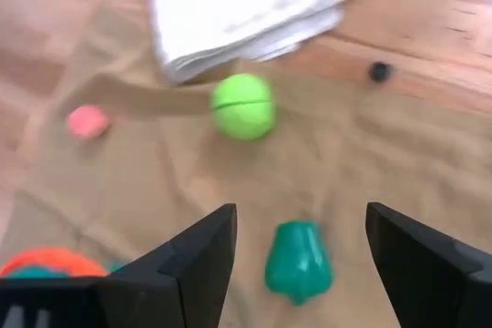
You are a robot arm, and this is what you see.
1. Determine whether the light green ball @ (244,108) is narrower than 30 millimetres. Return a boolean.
False
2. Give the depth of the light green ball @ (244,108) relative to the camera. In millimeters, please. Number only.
220
